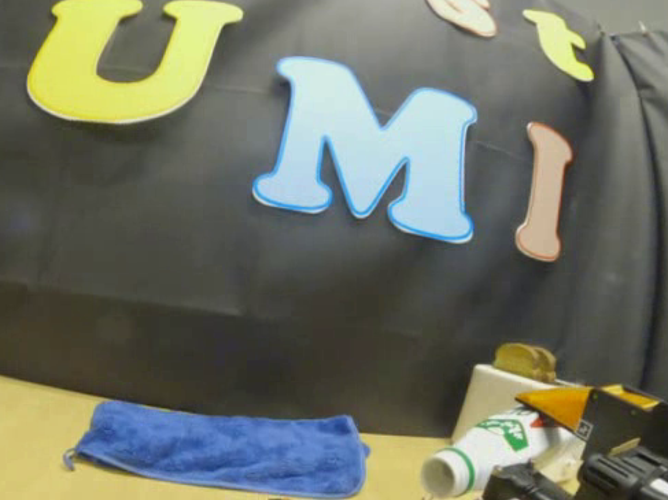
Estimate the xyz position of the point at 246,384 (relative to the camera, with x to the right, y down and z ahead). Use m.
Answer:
(-0.133, 0.234, 0.644)

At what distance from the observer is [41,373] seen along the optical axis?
548mm

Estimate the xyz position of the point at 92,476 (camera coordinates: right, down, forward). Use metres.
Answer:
(-0.236, 0.252, 0.337)

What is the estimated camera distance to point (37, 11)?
1.763 ft

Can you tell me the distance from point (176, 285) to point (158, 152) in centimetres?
23.7

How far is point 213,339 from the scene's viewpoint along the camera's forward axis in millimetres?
632

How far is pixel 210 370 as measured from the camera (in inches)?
24.73

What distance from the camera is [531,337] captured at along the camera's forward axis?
0.812m

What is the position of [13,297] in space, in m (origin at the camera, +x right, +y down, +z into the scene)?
(-0.475, 0.065, 0.532)

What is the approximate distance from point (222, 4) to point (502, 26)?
69.4 cm

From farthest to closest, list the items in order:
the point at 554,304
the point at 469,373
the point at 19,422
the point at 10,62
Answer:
the point at 554,304, the point at 469,373, the point at 10,62, the point at 19,422

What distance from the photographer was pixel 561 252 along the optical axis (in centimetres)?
86.5

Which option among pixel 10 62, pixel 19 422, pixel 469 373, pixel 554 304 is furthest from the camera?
pixel 554 304

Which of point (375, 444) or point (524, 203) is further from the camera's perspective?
point (524, 203)

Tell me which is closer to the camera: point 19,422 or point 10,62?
point 19,422

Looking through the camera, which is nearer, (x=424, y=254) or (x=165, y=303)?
(x=165, y=303)

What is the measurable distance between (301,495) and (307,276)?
372 millimetres

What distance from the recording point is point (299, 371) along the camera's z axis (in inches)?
26.33

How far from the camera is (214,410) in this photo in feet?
2.060

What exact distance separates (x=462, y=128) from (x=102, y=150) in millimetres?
639

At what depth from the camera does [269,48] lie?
28.41 inches

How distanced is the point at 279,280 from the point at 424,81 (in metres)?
0.534

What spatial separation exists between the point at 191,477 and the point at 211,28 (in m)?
0.780
